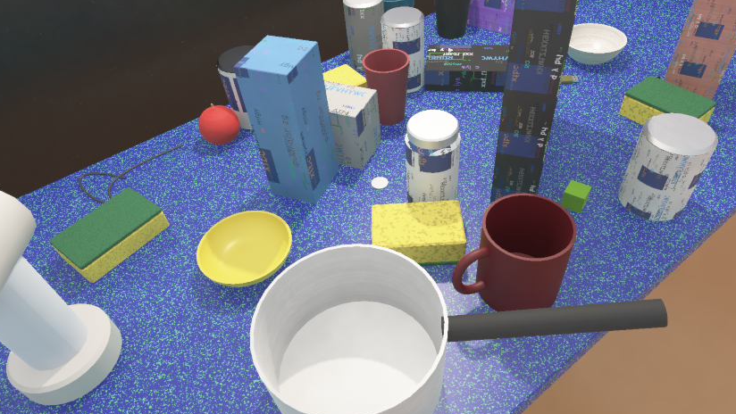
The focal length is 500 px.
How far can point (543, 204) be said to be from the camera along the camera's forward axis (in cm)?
51.6

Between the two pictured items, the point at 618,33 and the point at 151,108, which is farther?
the point at 151,108

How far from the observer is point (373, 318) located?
537 mm

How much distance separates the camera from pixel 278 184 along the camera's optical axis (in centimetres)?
67.1

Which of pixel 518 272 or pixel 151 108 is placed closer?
pixel 518 272

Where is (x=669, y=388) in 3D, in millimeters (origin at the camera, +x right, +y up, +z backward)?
(807, -486, -1339)

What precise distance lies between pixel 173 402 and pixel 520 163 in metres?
0.450

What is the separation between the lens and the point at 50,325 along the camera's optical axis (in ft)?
1.529

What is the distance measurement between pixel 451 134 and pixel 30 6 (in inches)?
27.42

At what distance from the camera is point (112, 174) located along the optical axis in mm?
747

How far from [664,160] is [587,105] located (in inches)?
10.08

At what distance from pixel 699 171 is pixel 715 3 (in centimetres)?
25.6

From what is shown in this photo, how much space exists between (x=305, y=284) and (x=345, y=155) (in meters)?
0.252

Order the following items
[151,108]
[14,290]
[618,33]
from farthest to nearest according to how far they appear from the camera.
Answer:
[151,108] → [618,33] → [14,290]

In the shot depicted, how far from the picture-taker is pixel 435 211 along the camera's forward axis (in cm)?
58.8

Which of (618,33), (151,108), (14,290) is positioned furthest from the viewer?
(151,108)

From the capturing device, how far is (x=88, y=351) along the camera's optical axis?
503 millimetres

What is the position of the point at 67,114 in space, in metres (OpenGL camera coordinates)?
(-0.535, 0.165, -0.906)

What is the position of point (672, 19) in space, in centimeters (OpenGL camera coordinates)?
(56.7, 35.0, -93.4)

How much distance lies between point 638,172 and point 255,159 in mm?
509

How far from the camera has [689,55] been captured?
69.6 cm

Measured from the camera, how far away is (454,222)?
1.884 ft
